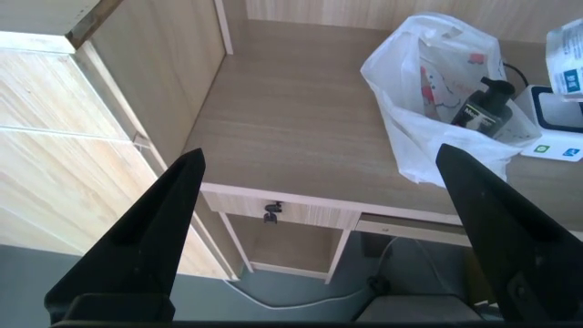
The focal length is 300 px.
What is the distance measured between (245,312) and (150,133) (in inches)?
30.90

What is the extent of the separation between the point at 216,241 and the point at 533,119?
26.72 inches

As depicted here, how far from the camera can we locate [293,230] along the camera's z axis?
1.045 meters

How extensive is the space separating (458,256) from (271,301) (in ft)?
2.236

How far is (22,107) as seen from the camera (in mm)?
357

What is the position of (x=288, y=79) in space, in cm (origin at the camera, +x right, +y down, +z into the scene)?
(-0.3, -18.1, 60.9)

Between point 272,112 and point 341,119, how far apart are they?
125mm

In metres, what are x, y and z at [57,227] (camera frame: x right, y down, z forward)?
(-0.566, 0.139, 0.744)

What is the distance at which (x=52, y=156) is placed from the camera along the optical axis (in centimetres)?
44.5

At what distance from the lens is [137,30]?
0.353 meters

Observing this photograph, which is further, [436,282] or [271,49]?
[436,282]

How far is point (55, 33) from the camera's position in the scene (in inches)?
10.40

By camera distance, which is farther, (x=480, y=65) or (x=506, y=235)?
(x=480, y=65)

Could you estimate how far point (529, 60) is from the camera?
2.104ft

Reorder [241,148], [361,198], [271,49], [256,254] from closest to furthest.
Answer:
[361,198]
[241,148]
[271,49]
[256,254]

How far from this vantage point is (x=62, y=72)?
0.980ft

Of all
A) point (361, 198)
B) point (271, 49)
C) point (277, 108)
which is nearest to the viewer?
point (361, 198)

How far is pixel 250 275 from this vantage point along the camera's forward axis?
106.5 cm

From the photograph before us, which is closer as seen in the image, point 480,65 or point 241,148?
point 241,148

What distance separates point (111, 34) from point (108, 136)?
0.416 ft

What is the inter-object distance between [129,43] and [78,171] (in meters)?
0.247

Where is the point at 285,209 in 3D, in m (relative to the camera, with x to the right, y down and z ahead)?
(-0.008, 0.068, 0.537)

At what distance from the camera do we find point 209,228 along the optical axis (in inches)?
26.86
